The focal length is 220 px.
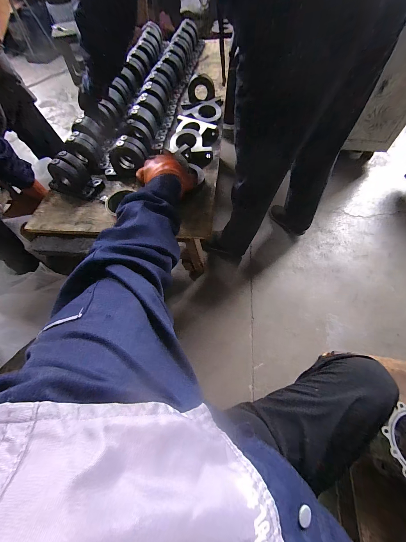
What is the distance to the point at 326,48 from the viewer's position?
76.8cm

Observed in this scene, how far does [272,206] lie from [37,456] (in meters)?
1.12

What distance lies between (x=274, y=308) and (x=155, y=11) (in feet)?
7.97

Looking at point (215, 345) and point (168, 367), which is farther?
point (215, 345)

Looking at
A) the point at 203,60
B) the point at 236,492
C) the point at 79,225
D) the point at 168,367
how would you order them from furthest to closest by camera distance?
the point at 203,60, the point at 79,225, the point at 168,367, the point at 236,492

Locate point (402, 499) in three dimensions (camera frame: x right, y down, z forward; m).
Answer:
(0.506, 0.579, 0.557)

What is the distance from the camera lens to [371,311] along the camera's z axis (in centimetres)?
92.3

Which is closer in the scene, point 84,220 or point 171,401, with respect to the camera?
point 171,401

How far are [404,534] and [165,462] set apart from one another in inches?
32.78

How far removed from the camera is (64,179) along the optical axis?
598 mm

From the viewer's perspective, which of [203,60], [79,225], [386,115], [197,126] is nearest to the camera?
[79,225]

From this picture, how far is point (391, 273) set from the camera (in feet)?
3.21

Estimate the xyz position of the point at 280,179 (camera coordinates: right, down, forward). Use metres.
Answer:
(0.355, -0.421, 1.009)

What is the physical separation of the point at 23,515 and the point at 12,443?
0.098 ft

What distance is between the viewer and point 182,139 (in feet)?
2.10

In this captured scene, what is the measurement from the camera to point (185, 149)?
55.6 centimetres

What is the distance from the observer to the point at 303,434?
380 millimetres

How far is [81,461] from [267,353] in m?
0.90

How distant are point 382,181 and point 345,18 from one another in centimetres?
92.2

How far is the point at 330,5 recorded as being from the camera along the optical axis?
2.294ft

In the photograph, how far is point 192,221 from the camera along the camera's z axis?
530 millimetres

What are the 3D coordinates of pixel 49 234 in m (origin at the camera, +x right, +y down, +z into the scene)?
(-0.405, -0.096, 0.579)

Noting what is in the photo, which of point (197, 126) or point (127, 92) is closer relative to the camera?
point (197, 126)
